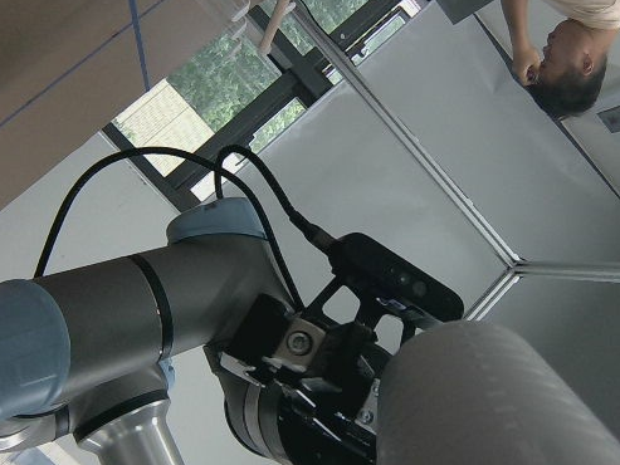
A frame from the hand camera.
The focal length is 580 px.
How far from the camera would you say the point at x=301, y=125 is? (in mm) 2723
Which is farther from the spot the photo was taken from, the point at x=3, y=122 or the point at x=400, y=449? point at x=3, y=122
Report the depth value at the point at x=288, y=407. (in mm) 357
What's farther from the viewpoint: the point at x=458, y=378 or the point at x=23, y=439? point at x=23, y=439
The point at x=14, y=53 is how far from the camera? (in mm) 723
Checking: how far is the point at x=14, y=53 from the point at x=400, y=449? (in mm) 737
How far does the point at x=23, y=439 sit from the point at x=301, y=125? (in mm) 2318
